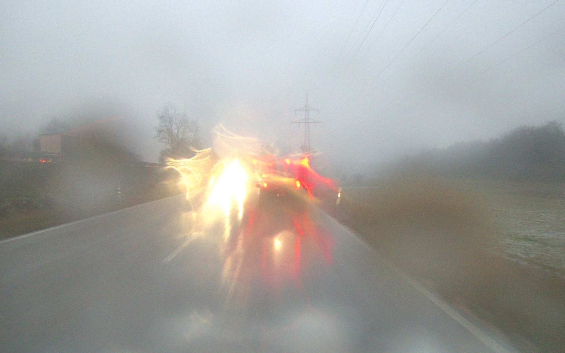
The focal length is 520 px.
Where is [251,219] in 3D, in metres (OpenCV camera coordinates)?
(-1.01, 1.33, 17.07)

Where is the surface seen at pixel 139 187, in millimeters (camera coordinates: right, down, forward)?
(-6221, 442, 22686)

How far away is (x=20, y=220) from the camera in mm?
16265

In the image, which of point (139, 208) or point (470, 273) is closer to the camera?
point (470, 273)

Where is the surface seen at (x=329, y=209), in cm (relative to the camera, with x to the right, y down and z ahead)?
(207, 141, 2314)

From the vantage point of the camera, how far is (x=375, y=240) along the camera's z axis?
11.6 metres

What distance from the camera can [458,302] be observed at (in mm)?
6417

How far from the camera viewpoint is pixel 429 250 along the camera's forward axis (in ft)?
31.7

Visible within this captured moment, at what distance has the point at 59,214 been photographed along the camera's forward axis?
17232 millimetres

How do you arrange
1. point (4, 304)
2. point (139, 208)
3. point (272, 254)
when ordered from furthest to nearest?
point (139, 208), point (272, 254), point (4, 304)

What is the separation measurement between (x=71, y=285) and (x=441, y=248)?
20.5 feet

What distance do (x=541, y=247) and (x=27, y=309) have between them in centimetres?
3087

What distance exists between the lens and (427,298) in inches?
265

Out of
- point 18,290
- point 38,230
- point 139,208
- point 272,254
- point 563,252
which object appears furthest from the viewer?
point 563,252

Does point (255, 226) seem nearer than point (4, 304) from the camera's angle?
No

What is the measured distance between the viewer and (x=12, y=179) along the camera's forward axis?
3438 centimetres

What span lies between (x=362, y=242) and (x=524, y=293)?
5619 millimetres

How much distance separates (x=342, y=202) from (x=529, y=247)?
583 inches

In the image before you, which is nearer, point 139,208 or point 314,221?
point 314,221

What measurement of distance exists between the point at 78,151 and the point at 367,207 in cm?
5465

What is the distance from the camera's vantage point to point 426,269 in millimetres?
8235

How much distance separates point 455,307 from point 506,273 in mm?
2041

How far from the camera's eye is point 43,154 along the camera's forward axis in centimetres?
6381
